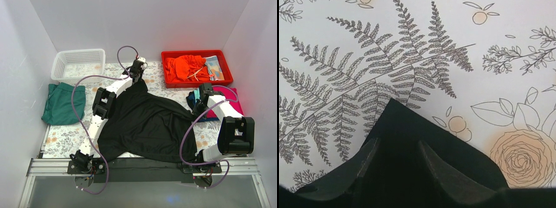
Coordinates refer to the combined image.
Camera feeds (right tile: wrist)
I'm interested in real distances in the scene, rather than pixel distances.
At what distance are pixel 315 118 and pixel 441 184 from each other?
11.0 cm

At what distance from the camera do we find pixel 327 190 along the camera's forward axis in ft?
0.228

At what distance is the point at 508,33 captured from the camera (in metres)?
0.153

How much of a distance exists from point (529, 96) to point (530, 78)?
0.011 metres

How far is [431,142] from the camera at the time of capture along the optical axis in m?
0.150

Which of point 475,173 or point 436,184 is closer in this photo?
point 436,184

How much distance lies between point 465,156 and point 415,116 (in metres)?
0.039

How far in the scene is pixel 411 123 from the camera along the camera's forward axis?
151 mm

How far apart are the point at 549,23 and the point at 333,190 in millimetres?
150

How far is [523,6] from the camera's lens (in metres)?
0.153

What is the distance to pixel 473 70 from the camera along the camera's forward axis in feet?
0.501

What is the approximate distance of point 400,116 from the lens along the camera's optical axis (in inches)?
5.99

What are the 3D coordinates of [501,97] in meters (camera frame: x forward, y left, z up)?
(0.151, -0.050, 0.004)

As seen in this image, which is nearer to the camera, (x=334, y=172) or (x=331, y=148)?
(x=334, y=172)

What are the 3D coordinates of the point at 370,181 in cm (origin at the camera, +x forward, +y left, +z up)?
(10.2, 2.0, -3.3)

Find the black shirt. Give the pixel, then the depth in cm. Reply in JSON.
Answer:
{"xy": [396, 120], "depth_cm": 15.2}

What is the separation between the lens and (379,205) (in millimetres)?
150
